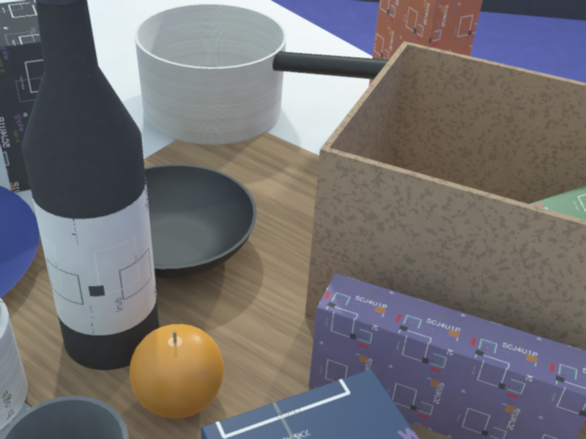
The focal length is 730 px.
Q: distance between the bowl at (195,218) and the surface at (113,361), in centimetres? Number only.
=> 19.0
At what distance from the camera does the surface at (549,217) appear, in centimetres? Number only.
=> 46.9
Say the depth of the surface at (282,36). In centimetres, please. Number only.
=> 84.2
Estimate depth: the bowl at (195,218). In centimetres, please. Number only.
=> 70.8
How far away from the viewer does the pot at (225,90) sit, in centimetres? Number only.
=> 77.7
